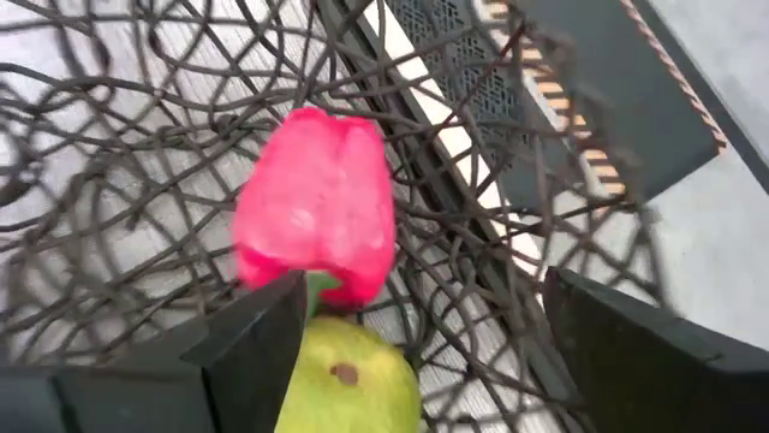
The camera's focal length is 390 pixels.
planar gripper move to the green apple: left by 2.2 centimeters and down by 5.2 centimeters
the green apple depth along approach from the jaw tips: 1.5 centimeters
